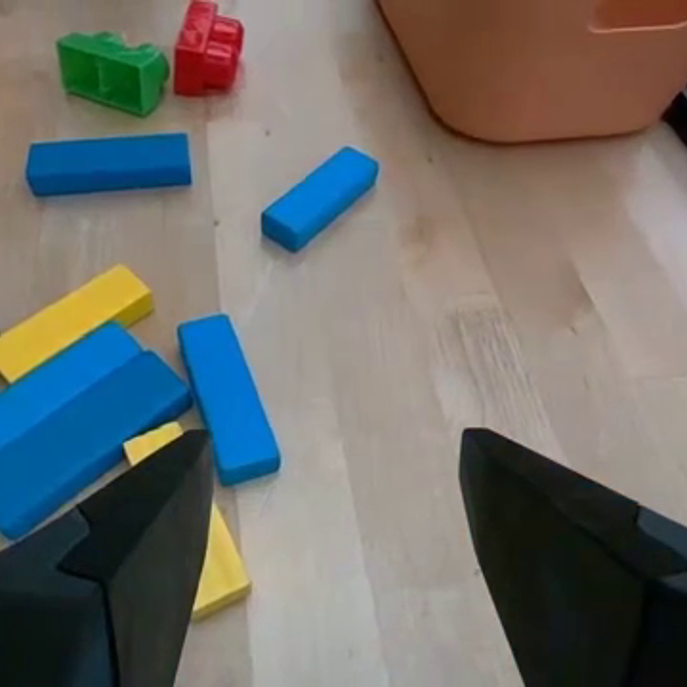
[request] Turn the image a quarter turn anticlockwise: which of the blue bar block at (319, 199) or the red block at (212, 35) is then nearer the left-hand edge?
[reply] the red block
[request] After rotating the image 360 degrees, is the blue bar block at (319, 199) on the right or left of the red block at (212, 35)?
[reply] right
[request] If this image were a map with north pointing down, which of the blue bar block at (319, 199) or the red block at (212, 35) would lie further north?
[reply] the blue bar block
[request] If the red block at (212, 35) gets towed away from the middle of the image, which side goes last, right or left?
[reply] right
